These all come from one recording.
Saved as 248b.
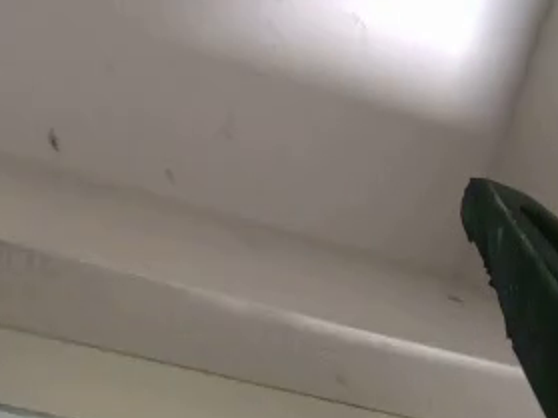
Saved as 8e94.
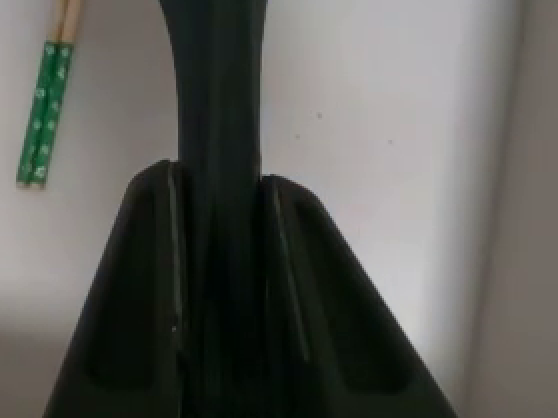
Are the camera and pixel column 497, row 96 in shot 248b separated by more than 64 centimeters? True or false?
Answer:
false
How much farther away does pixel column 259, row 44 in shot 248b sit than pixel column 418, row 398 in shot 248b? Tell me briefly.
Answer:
I'd say 12.2 centimeters.
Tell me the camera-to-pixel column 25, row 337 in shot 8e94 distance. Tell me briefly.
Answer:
Roughly 31.9 centimeters.
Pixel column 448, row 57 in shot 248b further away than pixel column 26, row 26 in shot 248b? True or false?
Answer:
true
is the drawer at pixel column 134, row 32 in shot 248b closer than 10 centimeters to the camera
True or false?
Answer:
false
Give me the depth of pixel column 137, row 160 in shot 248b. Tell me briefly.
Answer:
26.9 centimeters from the camera.
